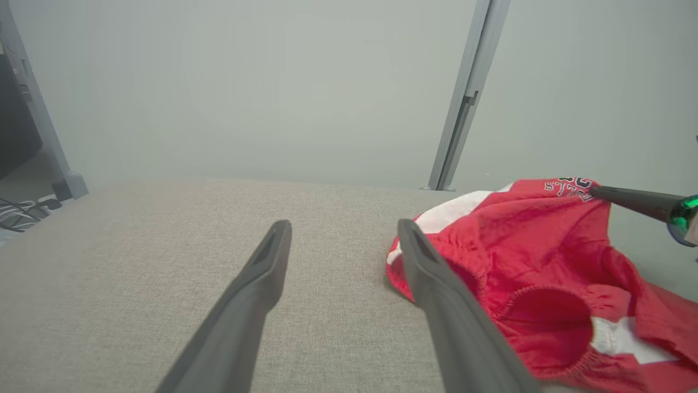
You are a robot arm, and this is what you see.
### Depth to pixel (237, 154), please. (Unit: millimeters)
670

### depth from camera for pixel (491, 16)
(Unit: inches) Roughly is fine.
23

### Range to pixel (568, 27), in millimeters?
588

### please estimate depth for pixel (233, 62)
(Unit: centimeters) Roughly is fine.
58

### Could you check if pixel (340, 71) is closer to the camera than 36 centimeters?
no

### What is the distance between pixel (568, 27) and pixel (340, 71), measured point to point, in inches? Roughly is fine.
21

